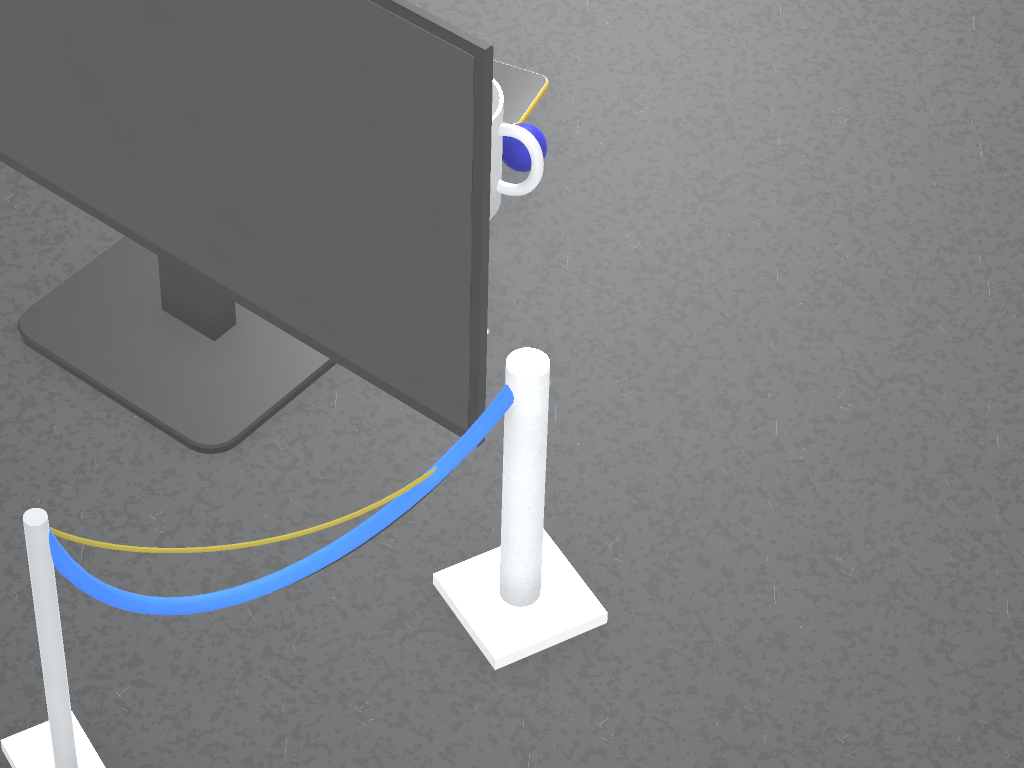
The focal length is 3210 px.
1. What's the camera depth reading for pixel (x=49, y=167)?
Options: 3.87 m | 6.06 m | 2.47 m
2.47 m
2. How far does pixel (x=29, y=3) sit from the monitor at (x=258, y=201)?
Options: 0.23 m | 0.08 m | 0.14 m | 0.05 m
0.23 m
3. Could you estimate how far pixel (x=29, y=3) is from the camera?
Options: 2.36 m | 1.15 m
2.36 m
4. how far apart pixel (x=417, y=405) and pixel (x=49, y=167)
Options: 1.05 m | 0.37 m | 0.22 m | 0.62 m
0.37 m
